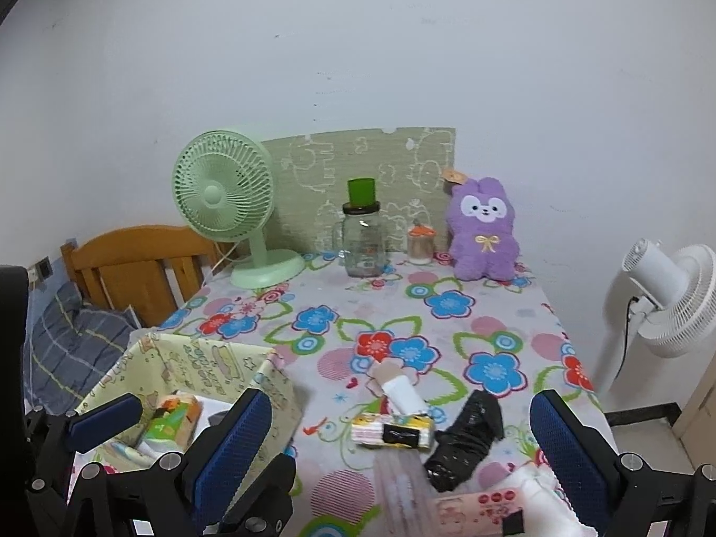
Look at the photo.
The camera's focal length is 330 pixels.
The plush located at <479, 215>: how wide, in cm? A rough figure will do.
12 centimetres.
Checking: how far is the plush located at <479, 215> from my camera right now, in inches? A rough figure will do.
23 inches.
